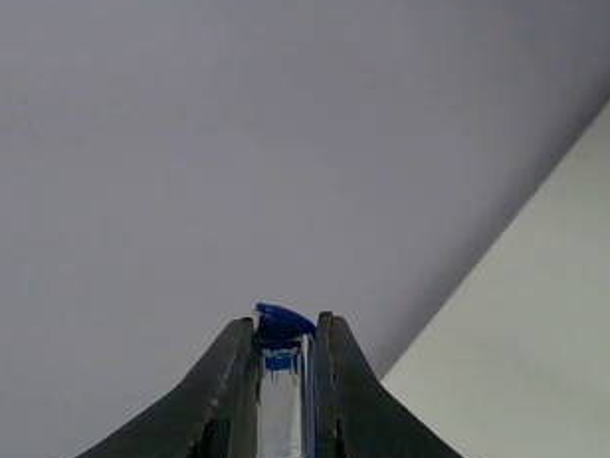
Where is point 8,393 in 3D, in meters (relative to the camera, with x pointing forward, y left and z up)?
(0.563, 0.213, -0.118)

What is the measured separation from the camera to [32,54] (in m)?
0.532

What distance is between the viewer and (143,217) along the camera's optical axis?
1.907 ft

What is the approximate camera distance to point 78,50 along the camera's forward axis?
21.41 inches

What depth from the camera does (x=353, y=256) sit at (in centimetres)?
65.8

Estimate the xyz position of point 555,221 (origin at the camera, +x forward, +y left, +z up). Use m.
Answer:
(0.659, -0.212, 0.007)

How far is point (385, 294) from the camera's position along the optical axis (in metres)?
0.676

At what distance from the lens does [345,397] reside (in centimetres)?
10.2

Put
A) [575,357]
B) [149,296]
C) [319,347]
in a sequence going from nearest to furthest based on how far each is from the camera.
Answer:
[319,347] < [575,357] < [149,296]

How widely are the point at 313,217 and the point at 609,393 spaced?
0.261 metres

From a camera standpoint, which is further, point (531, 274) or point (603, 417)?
point (531, 274)

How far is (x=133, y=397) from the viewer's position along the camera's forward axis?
1.974 ft

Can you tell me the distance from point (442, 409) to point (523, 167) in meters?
0.245

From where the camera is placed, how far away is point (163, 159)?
580mm

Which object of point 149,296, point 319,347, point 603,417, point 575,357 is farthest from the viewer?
point 149,296

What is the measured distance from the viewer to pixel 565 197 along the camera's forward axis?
67.0 centimetres

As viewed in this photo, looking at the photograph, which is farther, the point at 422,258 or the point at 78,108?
the point at 422,258

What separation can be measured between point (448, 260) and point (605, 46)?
9.94 inches

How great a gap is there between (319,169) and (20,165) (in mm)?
227

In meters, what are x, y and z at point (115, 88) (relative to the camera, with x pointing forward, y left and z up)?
(0.558, 0.134, 0.100)

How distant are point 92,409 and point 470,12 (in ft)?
1.459

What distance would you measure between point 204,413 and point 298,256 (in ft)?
1.771

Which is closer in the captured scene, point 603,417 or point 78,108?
point 603,417
